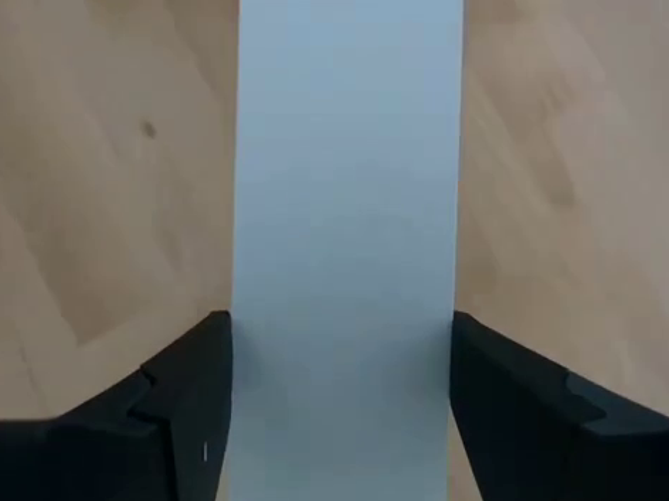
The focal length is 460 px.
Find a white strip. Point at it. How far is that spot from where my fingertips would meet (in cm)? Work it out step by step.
Where the fingertips would meet: pixel (336, 334), depth ≈ 10.9 cm
White strip: pixel (349, 99), depth ≈ 9.7 cm
Forward = object depth - fingertip depth = 9.7 - 10.9 = -1.2 cm
Right of the fingertips ≈ 0.2 cm
Down from the fingertips ≈ -5.2 cm
Total distance = √(forward² + right² + down²) = √((-1.2)² + 0.2² + (-5.2)²) = 5.3 cm
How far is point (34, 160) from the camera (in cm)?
17.9
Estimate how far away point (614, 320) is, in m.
0.164
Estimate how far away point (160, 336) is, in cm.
17.0
